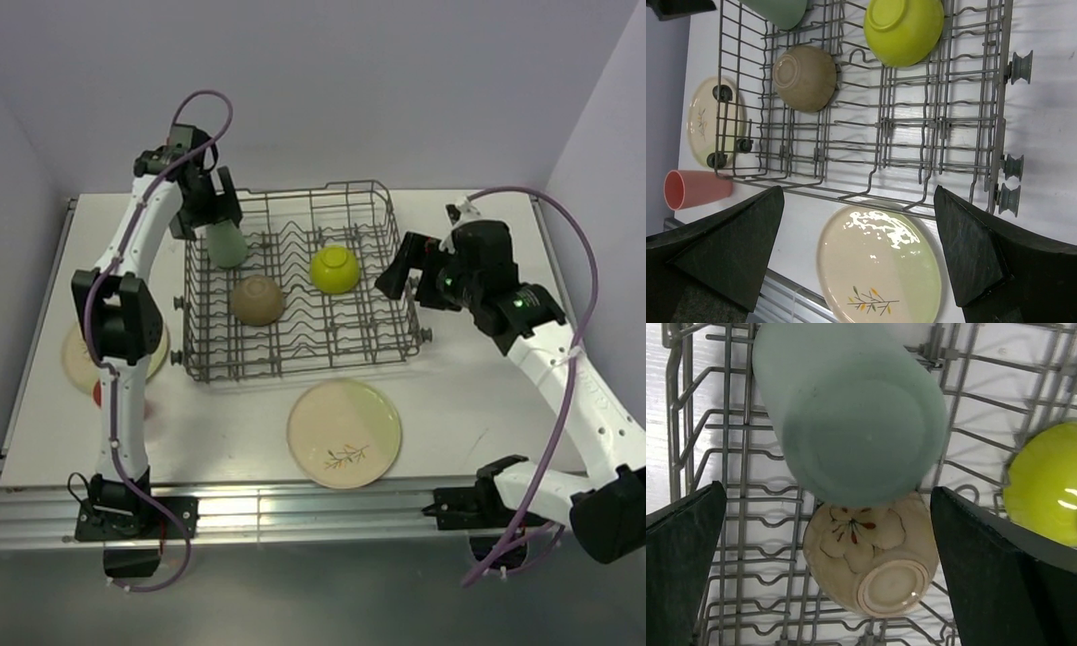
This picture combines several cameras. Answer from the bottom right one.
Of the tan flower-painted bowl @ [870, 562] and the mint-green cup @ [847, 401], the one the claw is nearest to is the mint-green cup.
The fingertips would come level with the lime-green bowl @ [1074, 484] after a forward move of 7.3 cm.
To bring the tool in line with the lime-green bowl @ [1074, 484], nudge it right.
